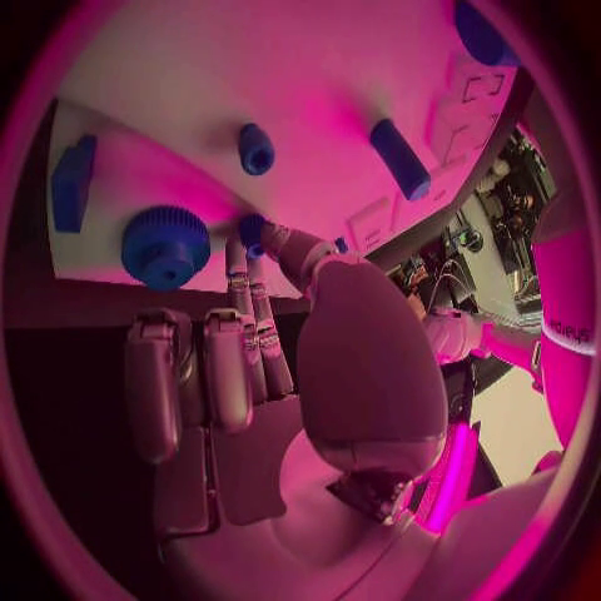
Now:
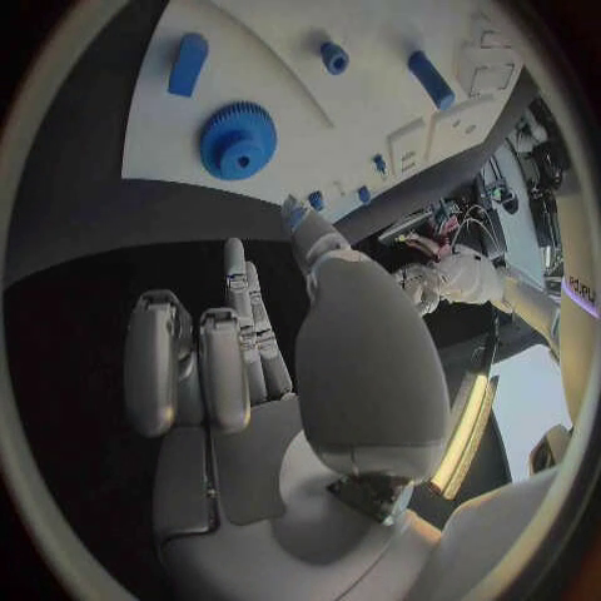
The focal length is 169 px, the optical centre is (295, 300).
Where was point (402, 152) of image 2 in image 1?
[365, 232]
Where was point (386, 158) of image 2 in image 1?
[348, 240]
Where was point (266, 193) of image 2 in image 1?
[213, 286]
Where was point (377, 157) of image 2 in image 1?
[339, 240]
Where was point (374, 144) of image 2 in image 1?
[334, 230]
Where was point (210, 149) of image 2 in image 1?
[133, 261]
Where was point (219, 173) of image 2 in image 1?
[147, 284]
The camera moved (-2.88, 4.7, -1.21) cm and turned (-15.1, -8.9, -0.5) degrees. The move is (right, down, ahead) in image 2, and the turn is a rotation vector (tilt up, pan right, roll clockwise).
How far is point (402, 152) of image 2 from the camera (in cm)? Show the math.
Match in image 1: (365, 232)
Lens distortion: too large to triangulate
Depth by eye ~ 17.1 cm
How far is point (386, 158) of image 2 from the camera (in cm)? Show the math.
Match in image 1: (348, 240)
Lens distortion: too large to triangulate
Depth by eye ~ 19.2 cm
